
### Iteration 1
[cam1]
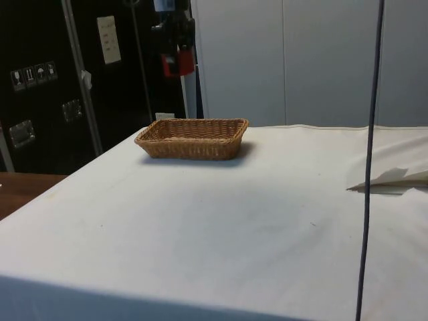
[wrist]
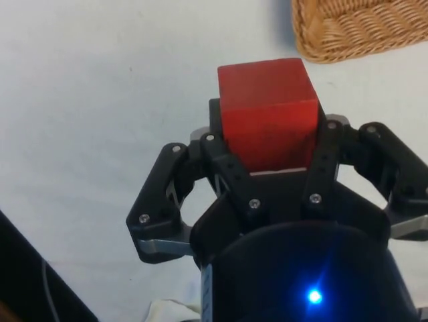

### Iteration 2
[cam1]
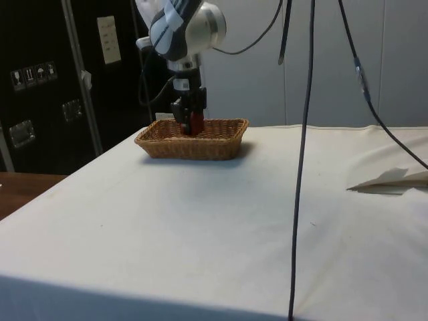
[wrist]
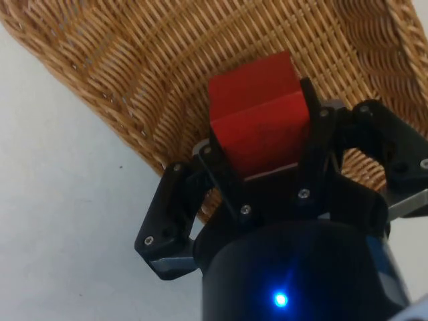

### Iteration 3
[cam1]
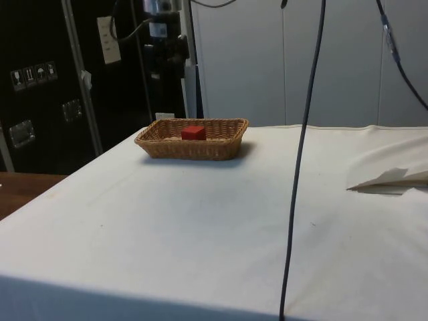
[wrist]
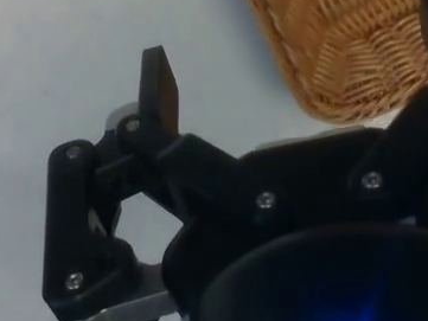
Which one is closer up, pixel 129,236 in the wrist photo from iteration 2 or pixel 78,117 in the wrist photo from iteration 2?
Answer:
pixel 78,117 in the wrist photo from iteration 2
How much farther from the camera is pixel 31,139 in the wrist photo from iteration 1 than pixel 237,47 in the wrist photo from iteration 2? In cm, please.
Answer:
28.4
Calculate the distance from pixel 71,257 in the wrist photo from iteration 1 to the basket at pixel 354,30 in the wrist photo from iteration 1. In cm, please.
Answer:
60.1
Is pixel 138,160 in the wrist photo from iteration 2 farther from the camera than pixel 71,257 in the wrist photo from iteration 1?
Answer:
No.
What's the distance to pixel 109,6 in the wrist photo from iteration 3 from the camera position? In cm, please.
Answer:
46.2
